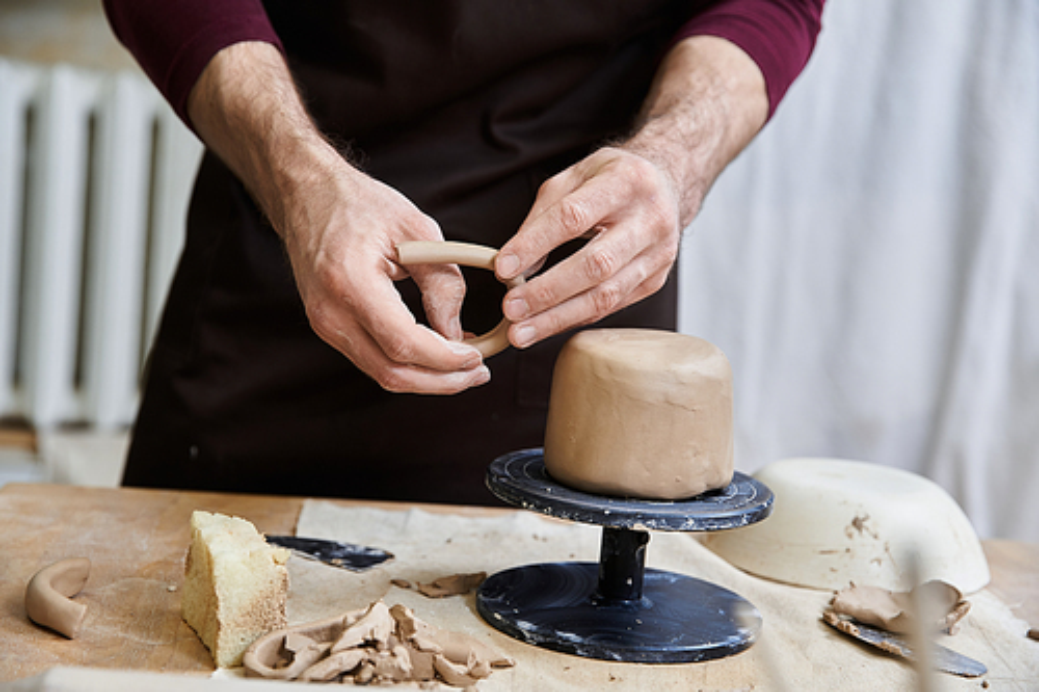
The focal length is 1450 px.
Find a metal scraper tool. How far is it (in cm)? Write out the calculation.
Location: (904, 651)
Opposite edges: (823, 620), (986, 672)
Size in the image = √((986 - 823)² + (672 - 620)²) = 171 px
True size ≈ 9.7 cm
Distance = focal length · true size / size in the image = 1450 · 9.7 / 171 = 82.3 cm
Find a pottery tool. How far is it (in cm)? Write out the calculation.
Location: (620, 574)
Opposite edges: (491, 576), (759, 614)
Size in the image = √((759 - 491)² + (614 - 576)²) = 271 px
True size ≈ 15.6 cm
Distance = focal length · true size / size in the image = 1450 · 15.6 / 271 = 83.5 cm
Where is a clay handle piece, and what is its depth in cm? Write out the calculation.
Location: (466, 260)
Opposite edges: (431, 242), (508, 346)
Size in the image = √((508 - 431)² + (346 - 242)²) = 129 px
True size ≈ 7.3 cm
Distance = focal length · true size / size in the image = 1450 · 7.3 / 129 = 82.1 cm
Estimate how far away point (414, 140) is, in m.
1.06
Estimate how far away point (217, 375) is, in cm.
108.2
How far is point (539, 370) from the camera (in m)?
1.08
